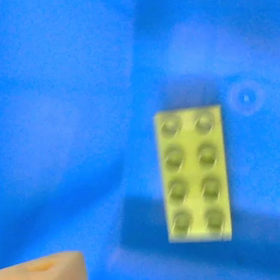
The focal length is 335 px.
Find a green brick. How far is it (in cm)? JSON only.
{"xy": [191, 173], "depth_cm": 16.1}
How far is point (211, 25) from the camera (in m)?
0.17
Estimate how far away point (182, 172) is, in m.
0.16
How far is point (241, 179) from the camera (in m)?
0.18
